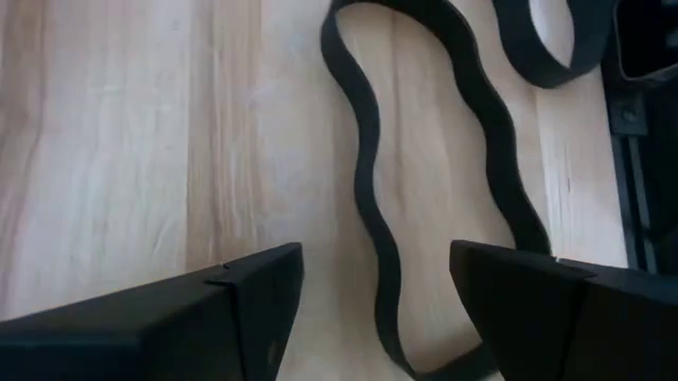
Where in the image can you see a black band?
(445, 180)

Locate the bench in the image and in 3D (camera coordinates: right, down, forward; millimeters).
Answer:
(128, 139), at (-60, -15, 96)

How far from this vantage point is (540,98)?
14.3 centimetres

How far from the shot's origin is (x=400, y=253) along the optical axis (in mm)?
117

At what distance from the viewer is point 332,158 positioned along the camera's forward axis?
0.113 m

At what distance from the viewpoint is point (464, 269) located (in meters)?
0.096

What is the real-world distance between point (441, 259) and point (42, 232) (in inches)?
4.66

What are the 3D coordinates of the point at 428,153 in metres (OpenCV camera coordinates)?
(0.031, -0.014, 0.124)

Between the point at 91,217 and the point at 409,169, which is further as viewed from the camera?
the point at 409,169

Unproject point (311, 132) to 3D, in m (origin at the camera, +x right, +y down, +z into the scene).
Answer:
(-0.010, -0.020, 0.112)

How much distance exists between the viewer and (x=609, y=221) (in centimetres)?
14.7

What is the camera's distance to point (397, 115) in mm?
122

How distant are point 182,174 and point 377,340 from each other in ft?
0.262

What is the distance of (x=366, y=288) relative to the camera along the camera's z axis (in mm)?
112

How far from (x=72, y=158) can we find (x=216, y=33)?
5.5 centimetres

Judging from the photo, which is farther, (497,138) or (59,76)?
(497,138)

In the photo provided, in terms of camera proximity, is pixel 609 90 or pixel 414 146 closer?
pixel 414 146

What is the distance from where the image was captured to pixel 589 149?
148 mm

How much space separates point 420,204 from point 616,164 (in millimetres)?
101
